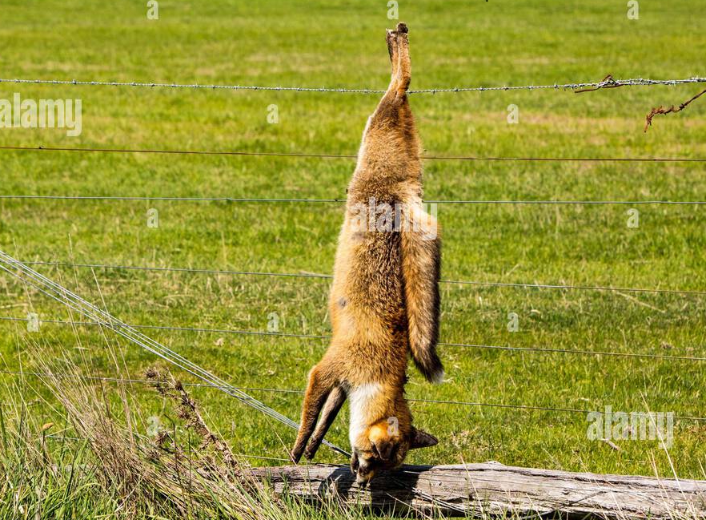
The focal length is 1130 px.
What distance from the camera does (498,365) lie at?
802 cm

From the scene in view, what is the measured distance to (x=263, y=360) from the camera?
819 centimetres

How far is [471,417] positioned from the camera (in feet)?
23.2

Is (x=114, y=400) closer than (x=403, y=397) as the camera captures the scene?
No

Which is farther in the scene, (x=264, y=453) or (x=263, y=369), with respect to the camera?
(x=263, y=369)

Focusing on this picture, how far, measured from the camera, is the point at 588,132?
58.7 ft

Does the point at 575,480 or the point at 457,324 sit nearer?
the point at 575,480

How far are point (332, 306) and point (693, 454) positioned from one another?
9.90ft

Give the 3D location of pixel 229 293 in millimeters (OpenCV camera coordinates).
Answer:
(-1052, 286, 9647)

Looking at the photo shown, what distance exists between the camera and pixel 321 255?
10948 millimetres

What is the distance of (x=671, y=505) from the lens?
468 cm

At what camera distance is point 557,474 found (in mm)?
4845

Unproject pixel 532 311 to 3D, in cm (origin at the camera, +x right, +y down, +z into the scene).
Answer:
(149, 42, 930)

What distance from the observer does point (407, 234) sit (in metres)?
4.40

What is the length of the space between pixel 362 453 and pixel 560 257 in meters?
6.67

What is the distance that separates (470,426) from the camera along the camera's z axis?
22.7 feet

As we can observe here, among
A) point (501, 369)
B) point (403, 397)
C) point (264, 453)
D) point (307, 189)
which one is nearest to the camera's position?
point (403, 397)

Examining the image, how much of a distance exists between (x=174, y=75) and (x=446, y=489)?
20.8 metres

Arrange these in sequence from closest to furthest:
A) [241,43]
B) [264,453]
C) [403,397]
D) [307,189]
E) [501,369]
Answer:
[403,397] → [264,453] → [501,369] → [307,189] → [241,43]

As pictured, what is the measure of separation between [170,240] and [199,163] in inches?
182

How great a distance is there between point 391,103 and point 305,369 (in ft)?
12.2

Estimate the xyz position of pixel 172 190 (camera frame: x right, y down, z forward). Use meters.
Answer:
(-2.24, -0.87, 14.11)

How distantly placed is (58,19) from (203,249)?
29.0 meters
